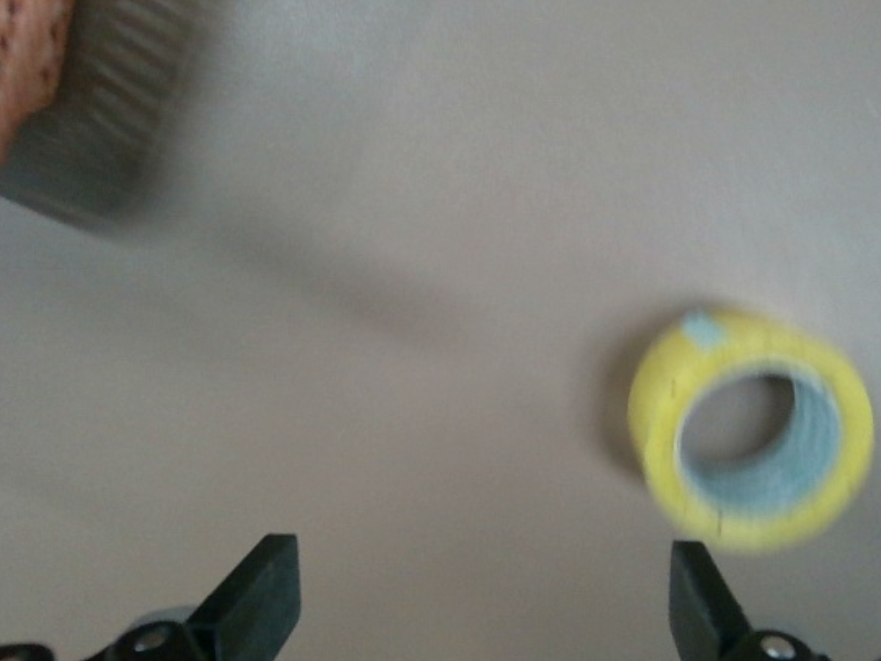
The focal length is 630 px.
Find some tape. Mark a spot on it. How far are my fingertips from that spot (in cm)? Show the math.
Where the fingertips would meet: at (485, 574), depth ≈ 16.4 cm
Tape: at (765, 503), depth ≈ 30.3 cm
Forward = object depth - fingertip depth = 30.3 - 16.4 = 13.9 cm
Right of the fingertips ≈ 12.6 cm
Down from the fingertips ≈ 1.9 cm
Distance = sqrt(forward^2 + right^2 + down^2) = sqrt(13.9^2 + 12.6^2 + 1.9^2) = 18.9 cm
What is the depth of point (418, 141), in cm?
30.7
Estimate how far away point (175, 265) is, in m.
0.320
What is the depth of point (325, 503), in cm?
35.1
